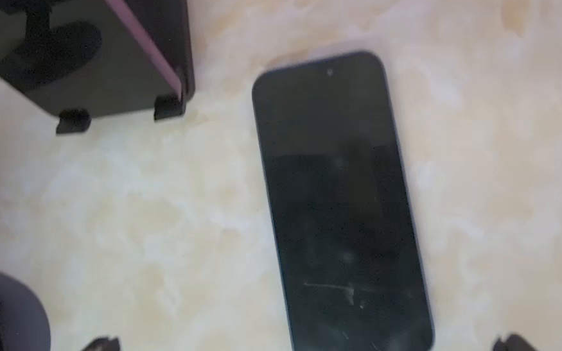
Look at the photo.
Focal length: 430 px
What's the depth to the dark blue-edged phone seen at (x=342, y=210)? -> Approximately 0.222 m
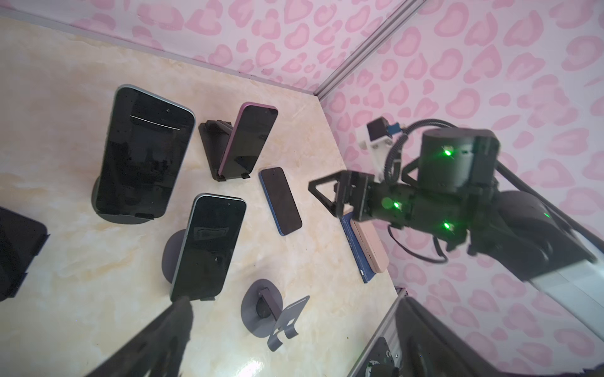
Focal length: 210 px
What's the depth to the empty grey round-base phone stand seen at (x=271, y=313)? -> Approximately 0.348 m
